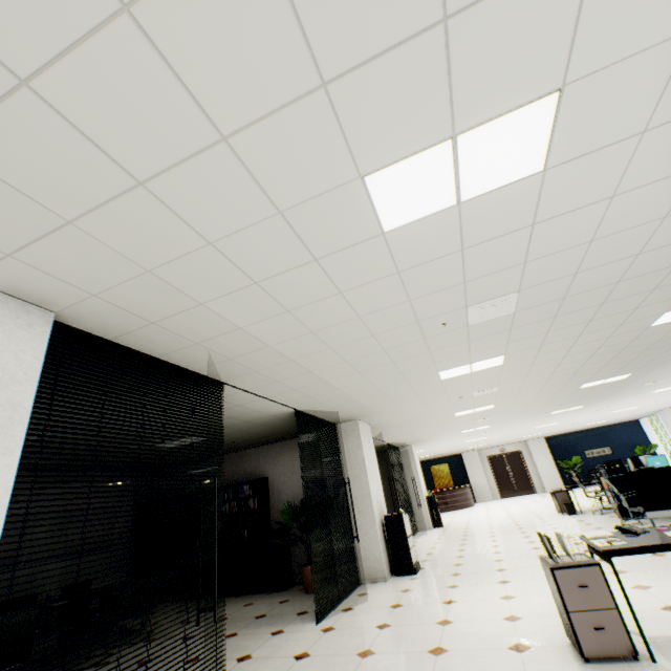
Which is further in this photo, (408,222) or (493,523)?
(493,523)

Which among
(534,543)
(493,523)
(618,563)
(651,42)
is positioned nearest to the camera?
(651,42)

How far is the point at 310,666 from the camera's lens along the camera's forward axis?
11.2ft

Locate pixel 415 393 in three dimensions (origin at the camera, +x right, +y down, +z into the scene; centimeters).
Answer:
(150, 109, 626)

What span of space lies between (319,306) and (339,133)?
61.0 inches

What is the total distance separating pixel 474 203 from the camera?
7.02 feet

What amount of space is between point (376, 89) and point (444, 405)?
707 cm

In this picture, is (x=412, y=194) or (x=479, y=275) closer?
(x=412, y=194)

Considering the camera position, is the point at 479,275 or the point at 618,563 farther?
the point at 618,563

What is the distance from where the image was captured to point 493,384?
6535 millimetres

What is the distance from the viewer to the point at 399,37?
1291mm

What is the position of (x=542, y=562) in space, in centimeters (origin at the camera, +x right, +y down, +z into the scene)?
(197, 216, 319)

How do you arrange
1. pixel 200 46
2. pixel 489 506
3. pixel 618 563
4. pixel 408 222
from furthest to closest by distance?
pixel 489 506 > pixel 618 563 > pixel 408 222 > pixel 200 46

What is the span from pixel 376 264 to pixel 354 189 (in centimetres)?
75

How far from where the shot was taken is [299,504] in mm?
7707

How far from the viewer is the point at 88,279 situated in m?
2.21

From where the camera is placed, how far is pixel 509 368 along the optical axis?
570 centimetres

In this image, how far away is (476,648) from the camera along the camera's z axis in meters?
3.21

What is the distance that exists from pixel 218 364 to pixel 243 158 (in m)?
2.55

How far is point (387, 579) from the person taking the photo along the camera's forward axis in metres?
6.22

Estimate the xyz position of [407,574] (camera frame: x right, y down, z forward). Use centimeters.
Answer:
(136, 452, 635)

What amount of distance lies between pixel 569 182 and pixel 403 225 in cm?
106

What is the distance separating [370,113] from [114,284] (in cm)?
195
